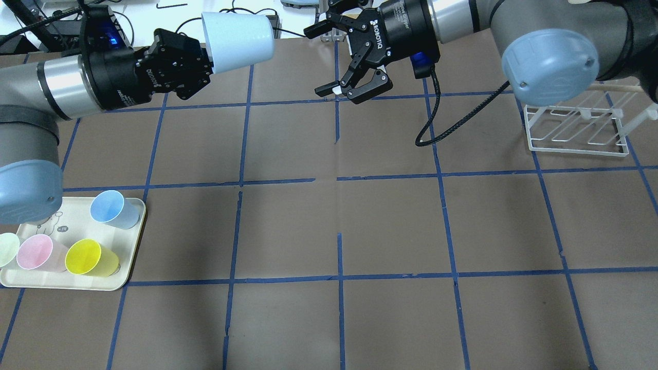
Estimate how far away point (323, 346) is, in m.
0.727
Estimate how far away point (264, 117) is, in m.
0.976
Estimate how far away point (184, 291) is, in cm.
79.4
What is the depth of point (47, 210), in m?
0.415
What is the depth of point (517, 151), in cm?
88.9
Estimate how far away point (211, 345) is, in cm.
74.2
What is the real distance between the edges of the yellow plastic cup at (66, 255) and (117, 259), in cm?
9.8
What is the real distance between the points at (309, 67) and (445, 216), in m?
0.566
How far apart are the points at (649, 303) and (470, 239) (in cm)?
36.5
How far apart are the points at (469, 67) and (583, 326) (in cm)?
68.0
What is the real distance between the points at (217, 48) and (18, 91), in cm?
23.2
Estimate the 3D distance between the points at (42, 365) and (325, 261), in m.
0.621
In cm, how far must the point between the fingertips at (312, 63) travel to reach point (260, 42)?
8.2
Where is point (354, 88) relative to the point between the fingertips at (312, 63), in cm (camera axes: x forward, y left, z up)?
-4.2, -5.8, -4.8
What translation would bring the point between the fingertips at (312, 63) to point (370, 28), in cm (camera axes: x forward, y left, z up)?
-4.6, -7.8, 3.0
